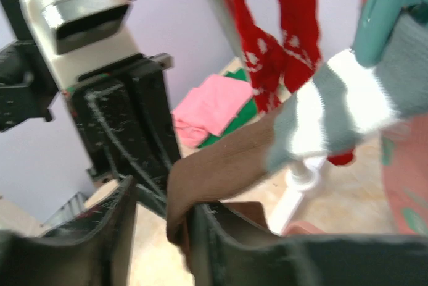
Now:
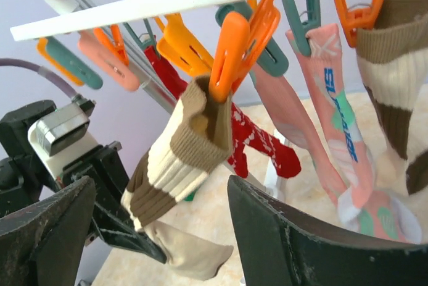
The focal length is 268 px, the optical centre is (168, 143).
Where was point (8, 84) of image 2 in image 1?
out of view
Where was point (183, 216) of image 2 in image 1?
hidden
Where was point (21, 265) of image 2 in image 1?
on the gripper
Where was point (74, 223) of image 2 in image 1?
on the gripper
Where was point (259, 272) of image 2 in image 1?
on the gripper
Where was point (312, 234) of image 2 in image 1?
on the gripper
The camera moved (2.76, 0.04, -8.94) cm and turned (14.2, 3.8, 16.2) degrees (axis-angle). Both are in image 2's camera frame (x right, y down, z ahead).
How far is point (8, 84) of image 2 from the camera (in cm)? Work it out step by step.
Match in image 1: out of view, so can't triangulate
Depth by eye ≈ 74.4 cm
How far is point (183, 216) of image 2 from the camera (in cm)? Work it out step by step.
Match in image 1: hidden, so can't triangulate
Depth by eye ≈ 72.4 cm
